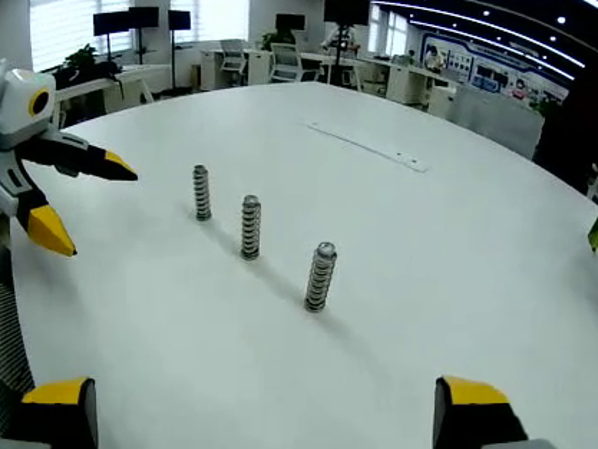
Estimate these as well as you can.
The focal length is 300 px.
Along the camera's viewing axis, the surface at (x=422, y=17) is 579 centimeters out.
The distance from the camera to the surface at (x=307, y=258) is 28 centimeters.
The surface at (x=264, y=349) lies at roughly 20 centimeters from the camera.
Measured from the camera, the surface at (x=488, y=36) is 497 centimeters away.
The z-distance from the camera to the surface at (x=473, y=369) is 19 centimeters.
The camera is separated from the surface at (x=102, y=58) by 319 centimeters.
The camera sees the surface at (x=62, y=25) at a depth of 248 centimeters.
